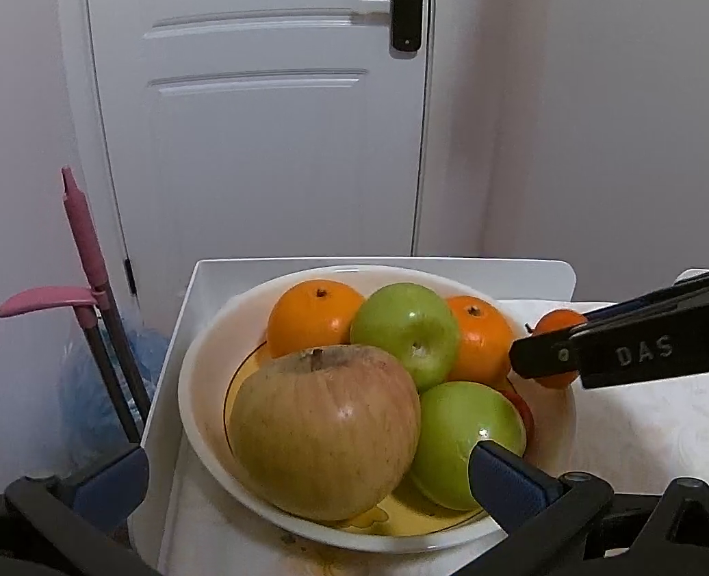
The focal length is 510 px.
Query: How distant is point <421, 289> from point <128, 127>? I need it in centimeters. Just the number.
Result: 109.6
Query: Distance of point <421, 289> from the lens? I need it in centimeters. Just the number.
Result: 23.7
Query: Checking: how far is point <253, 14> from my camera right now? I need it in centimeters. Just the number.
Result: 99.6
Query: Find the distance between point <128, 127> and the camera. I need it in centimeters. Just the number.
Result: 109.3
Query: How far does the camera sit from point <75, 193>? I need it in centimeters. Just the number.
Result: 38.0
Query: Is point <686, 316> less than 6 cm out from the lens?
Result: No.
